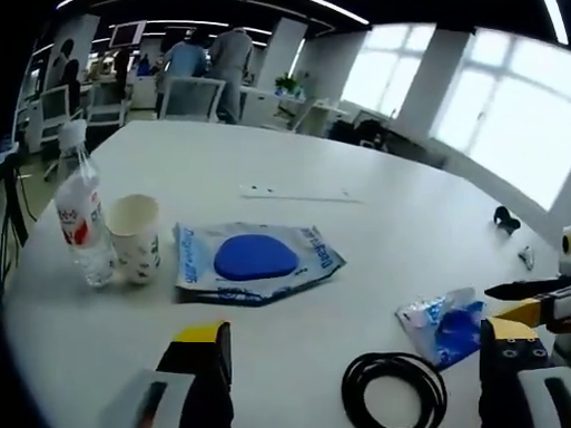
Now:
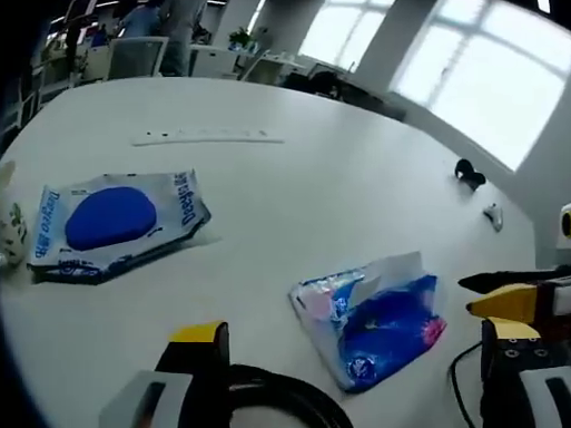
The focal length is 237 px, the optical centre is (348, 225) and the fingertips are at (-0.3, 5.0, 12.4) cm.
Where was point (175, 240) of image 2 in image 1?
[320, 278]
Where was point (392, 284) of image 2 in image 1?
[459, 305]
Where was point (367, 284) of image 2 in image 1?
[447, 304]
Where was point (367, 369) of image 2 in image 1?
[444, 357]
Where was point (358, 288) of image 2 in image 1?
[442, 305]
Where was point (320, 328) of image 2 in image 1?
[419, 332]
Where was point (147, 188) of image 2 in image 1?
[283, 238]
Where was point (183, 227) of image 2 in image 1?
[323, 270]
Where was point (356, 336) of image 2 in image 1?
[438, 336]
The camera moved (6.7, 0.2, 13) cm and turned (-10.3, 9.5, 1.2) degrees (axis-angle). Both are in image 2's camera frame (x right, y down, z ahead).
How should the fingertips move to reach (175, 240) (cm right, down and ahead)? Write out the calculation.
Same point in image 1: (320, 278)
Lens distortion: too large to triangulate
Depth by eye ≈ 16.5 cm
Right of the camera ≈ -15.0 cm
Down from the camera ≈ 1.3 cm
Offset = (right, down, depth) − fingertips = (-15.0, 1.3, 16.5) − (-0.3, 5.0, 12.4) = (-14.7, -3.7, 4.1) cm
Is that point where the fingertips would close? no
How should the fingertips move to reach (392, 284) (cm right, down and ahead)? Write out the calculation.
Same point in image 1: (459, 305)
Lens distortion: too large to triangulate
Depth by eye ≈ 20.5 cm
Right of the camera ≈ 4.0 cm
Down from the camera ≈ 5.3 cm
Offset = (right, down, depth) − fingertips = (4.0, 5.3, 20.5) − (-0.3, 5.0, 12.4) = (4.3, 0.3, 8.1) cm
Is that point where the fingertips would close? no
